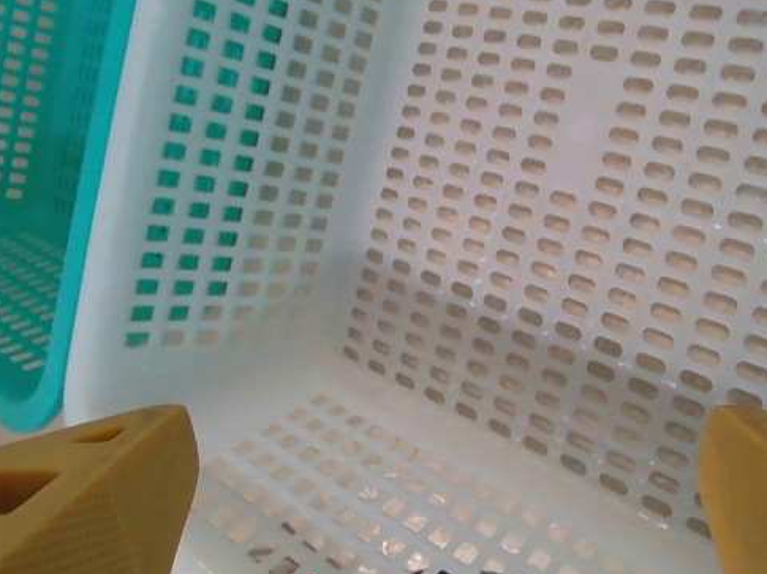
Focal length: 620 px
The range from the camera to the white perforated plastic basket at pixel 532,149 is 24.6 cm.
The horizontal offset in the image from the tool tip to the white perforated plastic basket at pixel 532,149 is 3.3 cm right.
